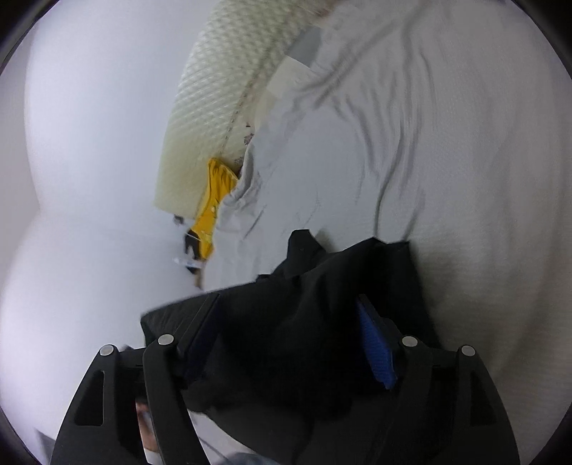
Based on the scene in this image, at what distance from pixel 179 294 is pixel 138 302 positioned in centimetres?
36.2

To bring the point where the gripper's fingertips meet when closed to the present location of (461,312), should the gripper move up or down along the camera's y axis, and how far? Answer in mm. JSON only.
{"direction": "down", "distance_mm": 37}

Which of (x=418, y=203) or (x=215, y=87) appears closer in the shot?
(x=418, y=203)

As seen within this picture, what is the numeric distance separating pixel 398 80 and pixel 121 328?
6.294 feet

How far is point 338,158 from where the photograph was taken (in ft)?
1.324

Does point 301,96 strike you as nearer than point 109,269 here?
Yes

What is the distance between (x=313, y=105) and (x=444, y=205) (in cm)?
43.1

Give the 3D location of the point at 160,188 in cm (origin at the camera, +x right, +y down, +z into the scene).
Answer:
(-83.6, -33.4, 128.5)

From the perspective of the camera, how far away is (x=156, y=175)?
127.3 centimetres

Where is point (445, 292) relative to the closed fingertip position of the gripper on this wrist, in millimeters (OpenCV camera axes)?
(168, 20, 51)

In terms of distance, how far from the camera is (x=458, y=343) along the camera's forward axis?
14.9cm

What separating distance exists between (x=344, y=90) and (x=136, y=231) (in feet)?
6.452

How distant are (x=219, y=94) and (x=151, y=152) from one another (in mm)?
604

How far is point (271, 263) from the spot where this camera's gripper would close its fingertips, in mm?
438

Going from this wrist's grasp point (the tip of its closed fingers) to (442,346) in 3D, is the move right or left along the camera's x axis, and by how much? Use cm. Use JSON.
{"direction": "right", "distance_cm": 16.3}

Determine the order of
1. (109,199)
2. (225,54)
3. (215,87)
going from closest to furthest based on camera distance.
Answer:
(225,54)
(215,87)
(109,199)

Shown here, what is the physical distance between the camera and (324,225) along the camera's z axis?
40.5cm

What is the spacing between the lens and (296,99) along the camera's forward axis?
519mm

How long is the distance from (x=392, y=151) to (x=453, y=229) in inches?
6.23

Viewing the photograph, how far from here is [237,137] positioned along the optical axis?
1076 millimetres

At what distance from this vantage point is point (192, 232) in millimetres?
1597

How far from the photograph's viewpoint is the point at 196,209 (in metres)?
1.444

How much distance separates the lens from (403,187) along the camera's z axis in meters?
0.260

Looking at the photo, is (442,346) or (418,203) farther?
(418,203)

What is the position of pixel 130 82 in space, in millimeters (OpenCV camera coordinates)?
(-847, -853, 744)

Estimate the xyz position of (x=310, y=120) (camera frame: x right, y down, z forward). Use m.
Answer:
(0.066, -0.302, 0.501)

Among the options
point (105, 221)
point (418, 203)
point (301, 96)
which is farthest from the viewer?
point (105, 221)
